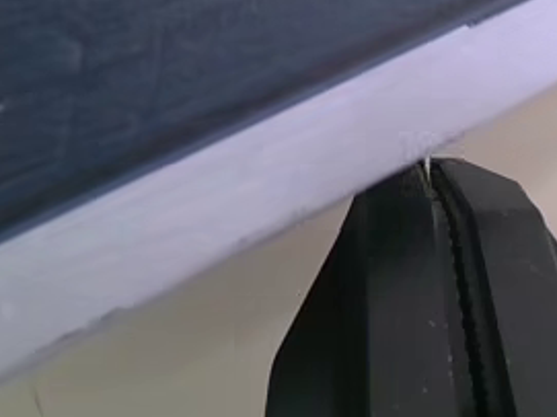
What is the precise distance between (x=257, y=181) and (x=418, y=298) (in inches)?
0.73

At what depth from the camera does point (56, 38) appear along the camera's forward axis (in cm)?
7.4

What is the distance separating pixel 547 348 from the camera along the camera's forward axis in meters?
0.064

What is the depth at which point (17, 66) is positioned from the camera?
2.88 inches

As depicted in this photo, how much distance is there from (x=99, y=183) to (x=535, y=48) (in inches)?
1.86

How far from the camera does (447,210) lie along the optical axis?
0.265 feet

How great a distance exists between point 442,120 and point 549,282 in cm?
2.1

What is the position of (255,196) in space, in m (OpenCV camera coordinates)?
(-0.002, -0.001, 0.077)

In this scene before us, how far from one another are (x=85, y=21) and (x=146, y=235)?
20 millimetres

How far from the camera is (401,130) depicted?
80 mm

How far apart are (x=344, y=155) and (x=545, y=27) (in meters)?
0.028

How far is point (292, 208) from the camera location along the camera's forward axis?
0.253 ft

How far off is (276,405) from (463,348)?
0.64 inches

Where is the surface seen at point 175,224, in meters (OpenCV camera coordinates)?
(-0.009, 0.001, 0.075)

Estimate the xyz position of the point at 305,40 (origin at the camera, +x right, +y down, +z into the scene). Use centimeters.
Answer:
(0.3, -1.7, 7.9)

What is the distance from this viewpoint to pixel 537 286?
0.226 feet

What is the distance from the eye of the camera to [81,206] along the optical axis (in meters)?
0.074

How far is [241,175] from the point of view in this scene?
0.251 ft
